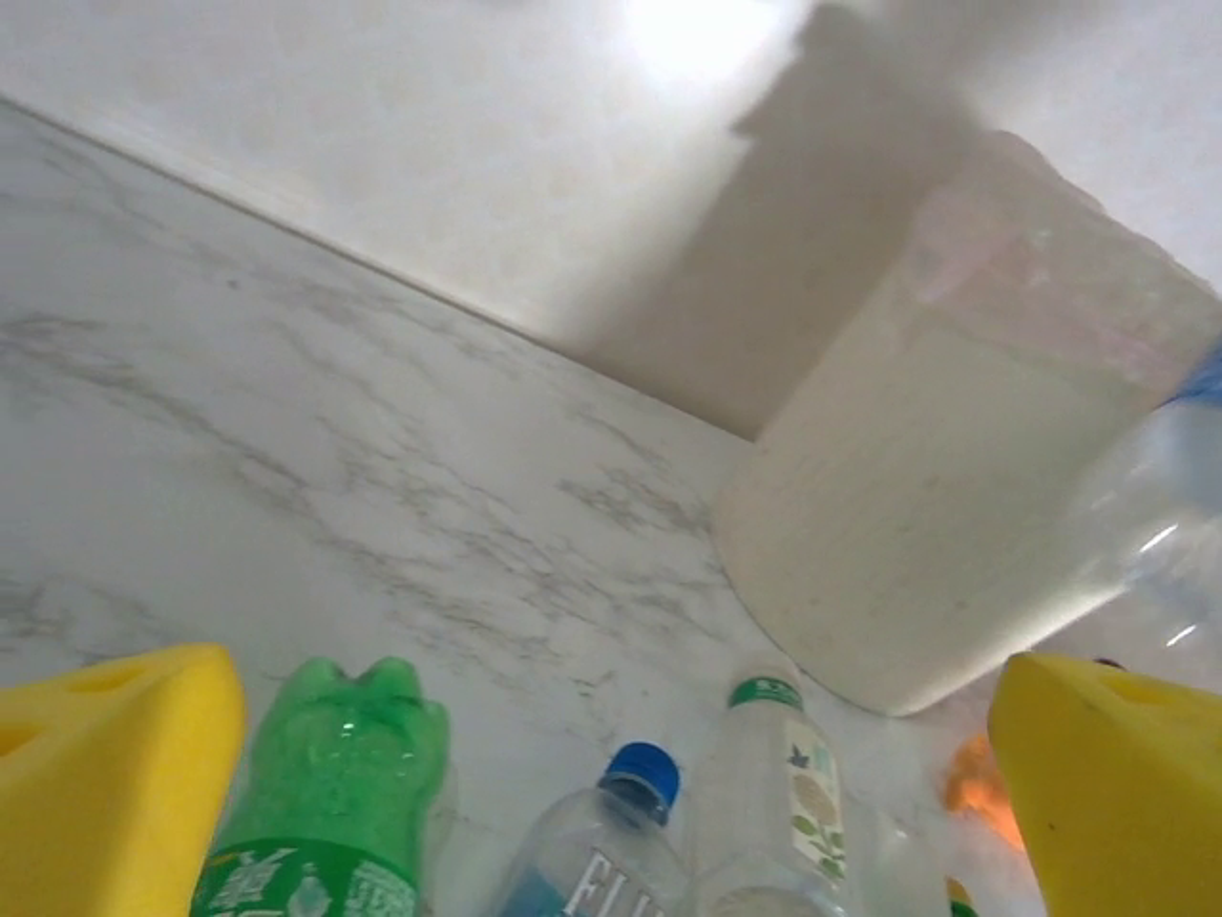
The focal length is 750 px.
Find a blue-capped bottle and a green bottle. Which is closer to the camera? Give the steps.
Blue-capped bottle: pixel (596, 858), depth ≈ 24.3 cm
Green bottle: pixel (319, 839), depth ≈ 19.5 cm
Depths: 19.5 < 24.3
Closer: green bottle
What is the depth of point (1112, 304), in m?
0.346
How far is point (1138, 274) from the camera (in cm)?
33.8
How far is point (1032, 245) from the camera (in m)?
0.364
